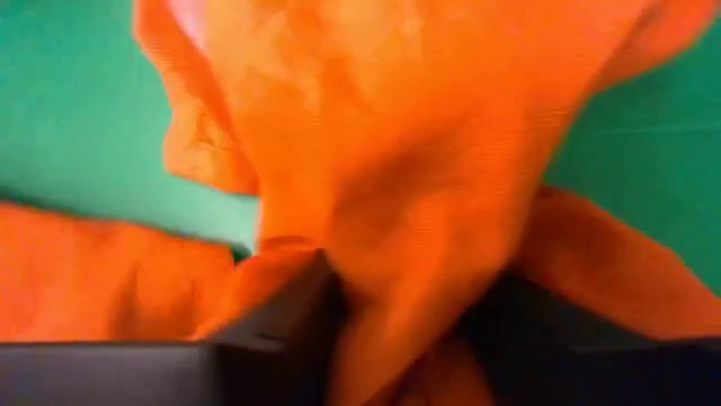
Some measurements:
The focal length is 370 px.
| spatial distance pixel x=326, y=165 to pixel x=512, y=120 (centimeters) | 4.1 |
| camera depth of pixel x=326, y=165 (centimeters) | 8.5 |
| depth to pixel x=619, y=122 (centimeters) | 9.5 |
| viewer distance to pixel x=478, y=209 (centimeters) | 7.6 |
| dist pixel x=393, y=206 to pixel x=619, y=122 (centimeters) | 6.6 |
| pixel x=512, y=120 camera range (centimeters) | 7.1 |
